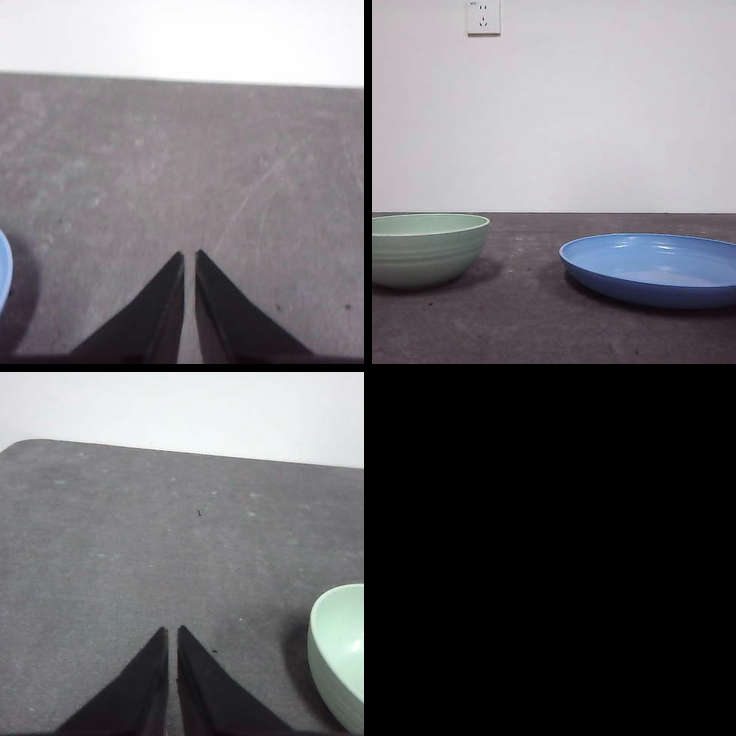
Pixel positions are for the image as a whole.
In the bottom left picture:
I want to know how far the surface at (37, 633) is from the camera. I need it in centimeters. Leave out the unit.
26.9
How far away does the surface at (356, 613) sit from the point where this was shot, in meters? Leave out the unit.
0.280
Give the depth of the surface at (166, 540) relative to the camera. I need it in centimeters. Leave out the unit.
41.1
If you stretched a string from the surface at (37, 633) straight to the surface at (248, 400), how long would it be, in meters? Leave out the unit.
0.588
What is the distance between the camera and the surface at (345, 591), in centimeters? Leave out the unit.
27.3
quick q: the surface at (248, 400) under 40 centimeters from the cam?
No.
